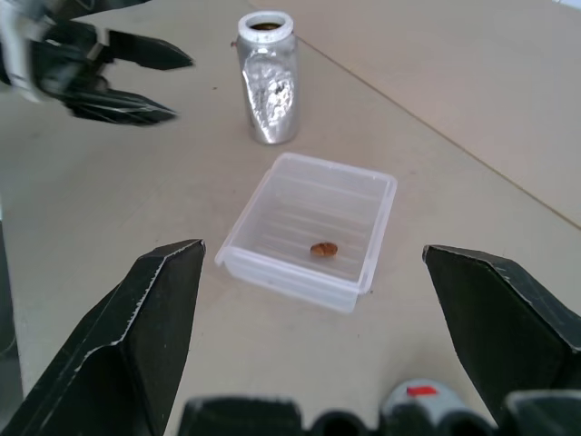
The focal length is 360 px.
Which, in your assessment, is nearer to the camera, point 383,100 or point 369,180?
point 369,180

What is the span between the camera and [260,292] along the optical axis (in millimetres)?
258

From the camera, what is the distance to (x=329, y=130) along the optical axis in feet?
1.235

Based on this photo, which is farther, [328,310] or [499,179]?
[499,179]

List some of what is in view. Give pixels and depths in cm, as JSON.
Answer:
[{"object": "grey lid", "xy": [415, 396], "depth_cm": 21.2}]

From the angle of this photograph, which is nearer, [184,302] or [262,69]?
[184,302]

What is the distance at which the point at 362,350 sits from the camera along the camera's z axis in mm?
231

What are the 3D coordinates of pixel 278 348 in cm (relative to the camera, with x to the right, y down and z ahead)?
(-0.6, 8.4, 23.2)

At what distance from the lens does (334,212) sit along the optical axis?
0.994ft

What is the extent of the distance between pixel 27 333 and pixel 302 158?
229 mm

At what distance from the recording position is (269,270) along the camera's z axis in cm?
23.8

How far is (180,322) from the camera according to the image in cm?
8.1

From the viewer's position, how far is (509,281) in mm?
70

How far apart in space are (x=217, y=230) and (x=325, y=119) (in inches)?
7.07

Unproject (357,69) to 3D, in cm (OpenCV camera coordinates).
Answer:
(8.8, -18.7, 45.2)

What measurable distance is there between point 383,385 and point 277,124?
0.244 metres

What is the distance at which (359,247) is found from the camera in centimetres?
28.0
